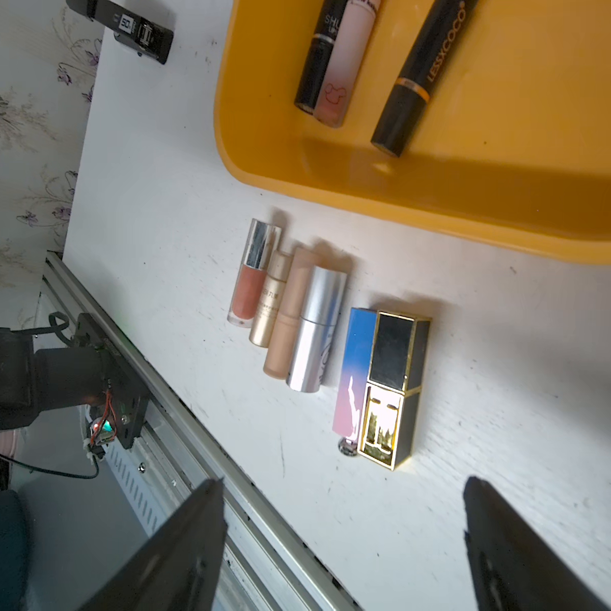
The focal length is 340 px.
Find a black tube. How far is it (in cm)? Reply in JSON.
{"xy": [404, 96], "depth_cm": 17.9}
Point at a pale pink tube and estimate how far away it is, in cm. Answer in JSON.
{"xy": [336, 79], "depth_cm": 21.1}
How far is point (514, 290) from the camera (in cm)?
16.4
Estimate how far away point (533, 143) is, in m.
0.160
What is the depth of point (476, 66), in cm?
17.6
